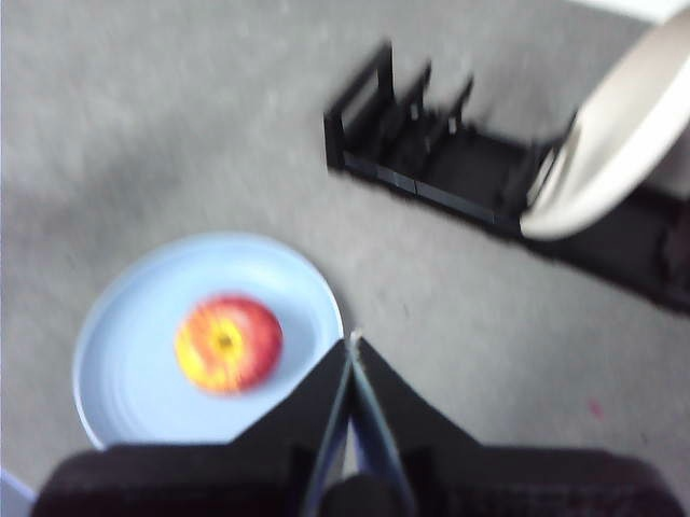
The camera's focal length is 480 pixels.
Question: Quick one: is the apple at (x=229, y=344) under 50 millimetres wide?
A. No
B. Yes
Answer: A

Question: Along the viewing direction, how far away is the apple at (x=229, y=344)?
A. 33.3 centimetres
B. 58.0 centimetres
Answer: A

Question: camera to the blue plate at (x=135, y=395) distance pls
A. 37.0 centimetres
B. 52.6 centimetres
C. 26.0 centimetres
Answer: A

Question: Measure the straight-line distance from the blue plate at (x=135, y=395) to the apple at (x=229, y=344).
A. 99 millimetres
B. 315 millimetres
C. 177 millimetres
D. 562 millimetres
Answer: A

